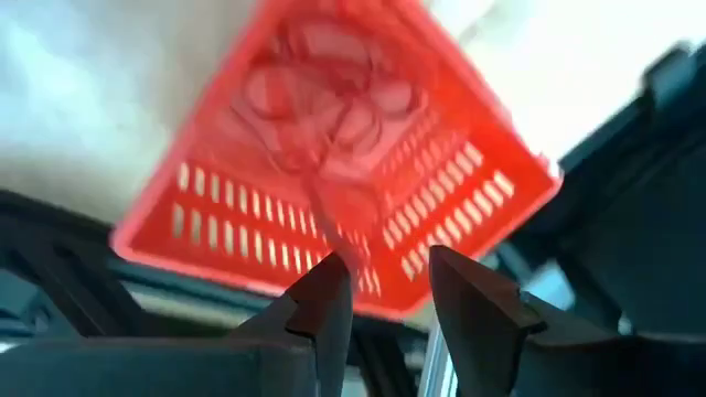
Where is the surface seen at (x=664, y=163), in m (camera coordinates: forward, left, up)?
(0.507, -0.442, 0.055)

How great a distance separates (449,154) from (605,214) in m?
0.534

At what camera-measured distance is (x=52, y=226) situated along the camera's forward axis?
146mm

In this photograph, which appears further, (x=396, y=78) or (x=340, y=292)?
(x=396, y=78)

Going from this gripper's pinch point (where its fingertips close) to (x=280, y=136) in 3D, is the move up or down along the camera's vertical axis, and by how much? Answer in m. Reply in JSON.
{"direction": "up", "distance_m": 0.049}

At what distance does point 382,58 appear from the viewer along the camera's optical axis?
0.508 feet

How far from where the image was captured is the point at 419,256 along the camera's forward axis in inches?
8.00

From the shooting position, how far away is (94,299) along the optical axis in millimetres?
137

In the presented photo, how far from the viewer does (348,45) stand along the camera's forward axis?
0.147 m

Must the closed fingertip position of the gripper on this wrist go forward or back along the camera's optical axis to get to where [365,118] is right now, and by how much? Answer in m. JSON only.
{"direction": "forward", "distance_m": 0.064}

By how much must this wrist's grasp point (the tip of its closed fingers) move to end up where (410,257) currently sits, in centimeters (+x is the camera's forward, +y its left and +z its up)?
(9.7, -2.2, -1.3)

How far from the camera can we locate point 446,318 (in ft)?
0.297

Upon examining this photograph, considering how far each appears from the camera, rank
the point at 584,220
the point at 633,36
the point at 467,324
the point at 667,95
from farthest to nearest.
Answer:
the point at 584,220, the point at 667,95, the point at 633,36, the point at 467,324

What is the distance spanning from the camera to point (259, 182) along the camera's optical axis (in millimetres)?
175

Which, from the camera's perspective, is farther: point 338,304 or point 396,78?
point 396,78

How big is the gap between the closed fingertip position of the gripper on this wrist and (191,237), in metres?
0.075

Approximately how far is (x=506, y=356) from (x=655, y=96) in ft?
0.824

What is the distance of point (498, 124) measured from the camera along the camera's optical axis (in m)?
0.142

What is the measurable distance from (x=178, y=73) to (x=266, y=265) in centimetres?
8.3

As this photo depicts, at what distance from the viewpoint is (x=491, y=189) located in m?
0.186

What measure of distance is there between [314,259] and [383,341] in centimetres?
13.7

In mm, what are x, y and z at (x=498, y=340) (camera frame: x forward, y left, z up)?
(65, -26, -25)

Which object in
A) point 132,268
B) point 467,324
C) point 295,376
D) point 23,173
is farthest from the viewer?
point 132,268

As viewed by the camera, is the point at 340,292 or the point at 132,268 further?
the point at 132,268

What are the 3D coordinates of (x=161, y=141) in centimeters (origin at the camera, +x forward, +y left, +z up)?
(15.1, 8.2, 2.6)

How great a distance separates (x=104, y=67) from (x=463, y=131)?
165 mm

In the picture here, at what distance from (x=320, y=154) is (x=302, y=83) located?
38mm
